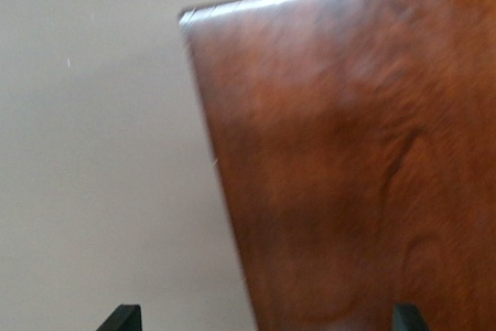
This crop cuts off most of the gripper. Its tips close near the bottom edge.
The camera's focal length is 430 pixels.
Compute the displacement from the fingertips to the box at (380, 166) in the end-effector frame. Right 8 cm, then up 4 cm, then forward 17 cm.
